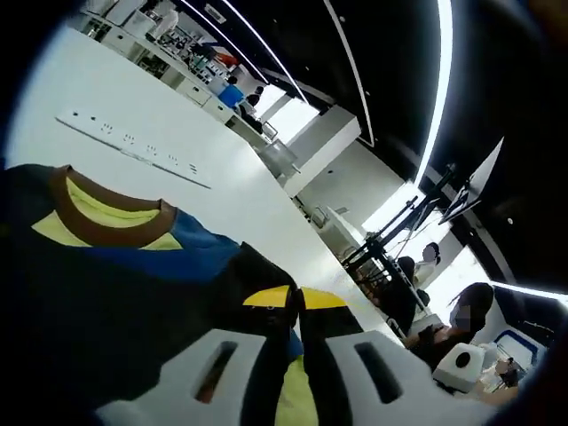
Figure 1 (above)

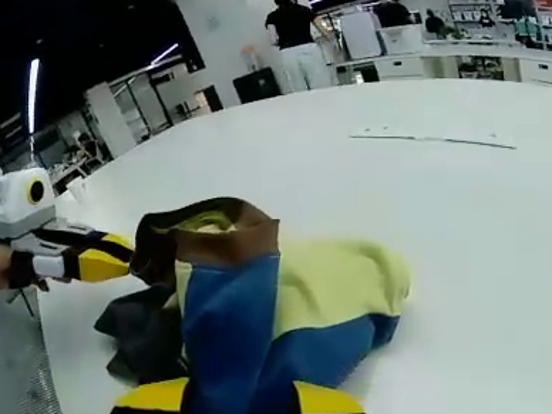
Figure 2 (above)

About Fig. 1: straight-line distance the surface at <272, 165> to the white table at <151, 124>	8 ft.
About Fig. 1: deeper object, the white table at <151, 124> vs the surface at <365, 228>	The surface at <365, 228>.
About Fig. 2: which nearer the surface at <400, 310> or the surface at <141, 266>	The surface at <400, 310>.
